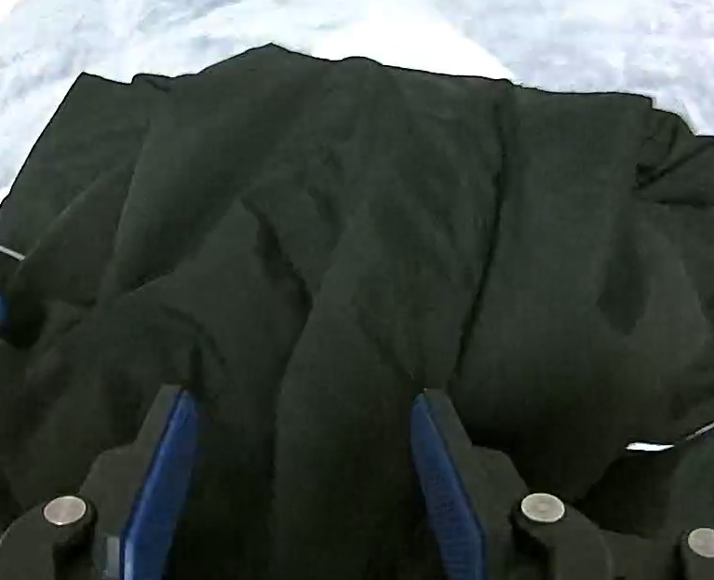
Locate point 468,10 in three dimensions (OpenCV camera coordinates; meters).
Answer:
(0.085, -0.200, 0.378)

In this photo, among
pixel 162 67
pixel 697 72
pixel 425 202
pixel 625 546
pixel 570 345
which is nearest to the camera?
pixel 625 546

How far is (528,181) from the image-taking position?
20.5 cm

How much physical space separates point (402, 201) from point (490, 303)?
48 mm

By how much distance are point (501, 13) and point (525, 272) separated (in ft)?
0.888

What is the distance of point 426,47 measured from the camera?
36.4 cm

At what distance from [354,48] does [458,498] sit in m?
0.349

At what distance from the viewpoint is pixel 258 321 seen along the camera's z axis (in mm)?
182

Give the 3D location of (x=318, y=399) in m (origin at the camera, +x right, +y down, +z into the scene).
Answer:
(-0.011, 0.032, 0.165)

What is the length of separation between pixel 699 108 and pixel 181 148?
300mm

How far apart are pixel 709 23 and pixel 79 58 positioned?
0.512 metres

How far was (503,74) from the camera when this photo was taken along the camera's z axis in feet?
1.133

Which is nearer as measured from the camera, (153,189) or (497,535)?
(497,535)

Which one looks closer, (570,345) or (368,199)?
(570,345)

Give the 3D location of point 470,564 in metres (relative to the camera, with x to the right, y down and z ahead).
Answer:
(0.016, 0.038, 0.073)

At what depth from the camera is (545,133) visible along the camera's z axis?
22.0 cm

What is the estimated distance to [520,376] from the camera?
0.169 metres

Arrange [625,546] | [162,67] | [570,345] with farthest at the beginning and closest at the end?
1. [162,67]
2. [570,345]
3. [625,546]

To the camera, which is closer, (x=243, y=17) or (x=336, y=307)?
(x=336, y=307)

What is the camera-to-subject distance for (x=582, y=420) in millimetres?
166

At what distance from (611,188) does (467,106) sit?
7.0 cm

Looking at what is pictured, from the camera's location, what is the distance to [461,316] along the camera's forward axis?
180 mm

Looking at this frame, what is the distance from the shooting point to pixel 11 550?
0.062 m
